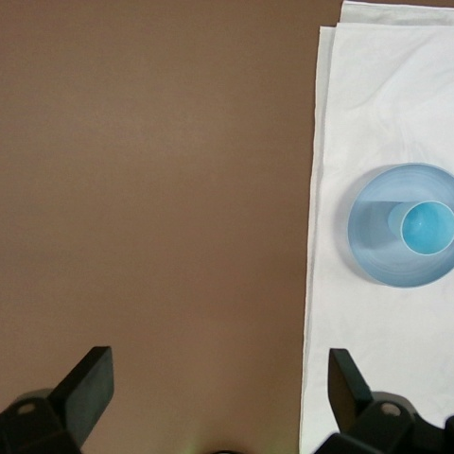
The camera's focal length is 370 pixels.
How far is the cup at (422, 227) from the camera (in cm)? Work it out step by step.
True size ≈ 7.7 cm
Edges: (422, 201), (422, 253)
Apparent size = 253 − 201 = 52 px
Distance = focal length × true size ÷ apparent size = 370 × 7.7 ÷ 52 = 54.8 cm
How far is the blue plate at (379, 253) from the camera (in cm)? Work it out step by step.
True size ≈ 19.2 cm
Edges: (369, 183), (453, 267)
Apparent size = √((453 − 369)² + (267 − 183)²) = 119 px
Distance = focal length × true size ÷ apparent size = 370 × 19.2 ÷ 119 = 59.7 cm
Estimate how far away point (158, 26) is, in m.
0.555
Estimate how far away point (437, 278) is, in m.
0.585
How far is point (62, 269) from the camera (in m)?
0.631
